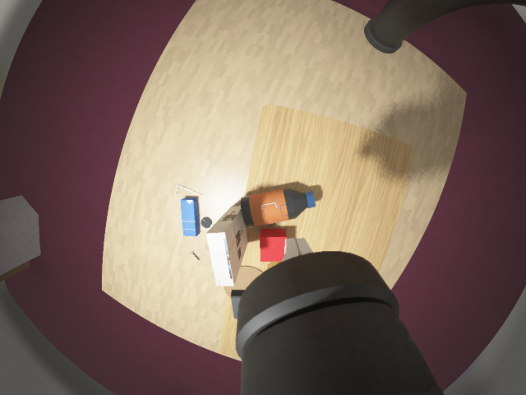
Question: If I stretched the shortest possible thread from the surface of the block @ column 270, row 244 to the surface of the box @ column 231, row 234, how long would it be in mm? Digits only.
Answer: 27

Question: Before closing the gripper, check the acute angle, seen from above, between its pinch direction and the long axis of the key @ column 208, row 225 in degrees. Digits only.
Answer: 40

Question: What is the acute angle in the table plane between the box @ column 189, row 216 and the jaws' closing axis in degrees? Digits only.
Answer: 89

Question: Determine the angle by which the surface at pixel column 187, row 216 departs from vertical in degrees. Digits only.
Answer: 90

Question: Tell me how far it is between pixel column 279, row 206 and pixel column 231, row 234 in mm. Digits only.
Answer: 100

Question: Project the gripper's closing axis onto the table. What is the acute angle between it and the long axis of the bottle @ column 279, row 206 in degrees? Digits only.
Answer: 12

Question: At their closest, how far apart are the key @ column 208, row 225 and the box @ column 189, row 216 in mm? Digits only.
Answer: 5

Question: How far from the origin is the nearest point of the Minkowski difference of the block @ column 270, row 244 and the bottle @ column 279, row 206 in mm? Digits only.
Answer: 16

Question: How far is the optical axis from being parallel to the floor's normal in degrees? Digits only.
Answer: 10

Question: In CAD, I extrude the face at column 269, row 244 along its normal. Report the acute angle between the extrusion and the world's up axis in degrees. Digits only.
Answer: 0

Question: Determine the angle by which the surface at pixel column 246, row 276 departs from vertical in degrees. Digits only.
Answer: 90

